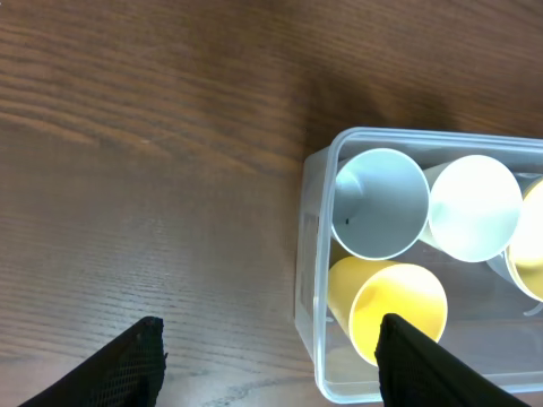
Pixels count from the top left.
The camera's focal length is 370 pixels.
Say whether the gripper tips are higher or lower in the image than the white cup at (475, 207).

lower

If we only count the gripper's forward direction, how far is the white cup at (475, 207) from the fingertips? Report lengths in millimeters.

180 mm

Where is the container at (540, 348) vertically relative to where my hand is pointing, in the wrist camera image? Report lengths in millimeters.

down: 218 mm

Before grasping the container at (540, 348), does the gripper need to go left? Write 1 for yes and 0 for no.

0

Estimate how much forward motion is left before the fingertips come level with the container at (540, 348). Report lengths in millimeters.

192 mm

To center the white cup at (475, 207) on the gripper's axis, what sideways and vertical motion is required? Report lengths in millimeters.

right: 163 mm, down: 54 mm

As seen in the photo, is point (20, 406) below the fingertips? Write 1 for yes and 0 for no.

1

